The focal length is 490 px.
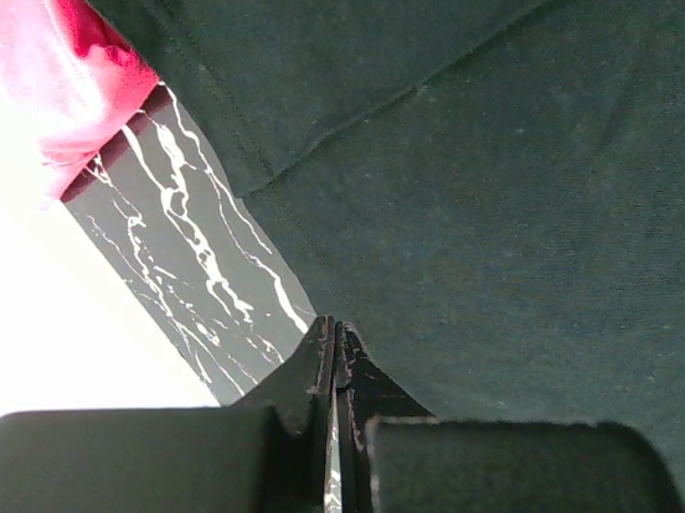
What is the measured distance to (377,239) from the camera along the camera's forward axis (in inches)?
7.68

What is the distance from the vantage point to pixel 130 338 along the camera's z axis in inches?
15.15

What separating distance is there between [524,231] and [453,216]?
0.024 metres

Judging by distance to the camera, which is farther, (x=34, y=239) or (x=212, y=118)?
(x=34, y=239)

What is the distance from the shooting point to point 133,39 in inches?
6.72

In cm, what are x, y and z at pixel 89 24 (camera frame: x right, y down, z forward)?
(-8.7, -8.0, 16.7)

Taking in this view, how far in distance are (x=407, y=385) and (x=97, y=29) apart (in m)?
0.196

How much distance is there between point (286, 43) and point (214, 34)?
0.107 ft

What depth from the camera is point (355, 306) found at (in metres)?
0.224

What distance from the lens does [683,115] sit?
0.120 metres

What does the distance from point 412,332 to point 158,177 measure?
0.152 m

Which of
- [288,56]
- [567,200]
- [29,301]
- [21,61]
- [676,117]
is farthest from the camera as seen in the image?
[29,301]

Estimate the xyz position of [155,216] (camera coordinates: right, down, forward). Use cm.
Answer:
(-10.5, -2.3, 27.3)

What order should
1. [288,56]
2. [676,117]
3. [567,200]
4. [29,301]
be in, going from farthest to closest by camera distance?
[29,301], [288,56], [567,200], [676,117]

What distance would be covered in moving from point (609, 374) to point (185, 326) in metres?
0.256

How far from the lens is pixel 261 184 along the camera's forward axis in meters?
0.211

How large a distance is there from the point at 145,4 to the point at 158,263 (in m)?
0.167

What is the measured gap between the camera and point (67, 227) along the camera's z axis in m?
0.340

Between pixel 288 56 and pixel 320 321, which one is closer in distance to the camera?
pixel 320 321

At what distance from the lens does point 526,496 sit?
3.1 cm

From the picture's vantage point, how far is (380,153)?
17.3cm

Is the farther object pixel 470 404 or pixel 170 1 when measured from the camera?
pixel 470 404

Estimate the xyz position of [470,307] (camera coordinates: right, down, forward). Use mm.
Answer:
(50, 20, 189)
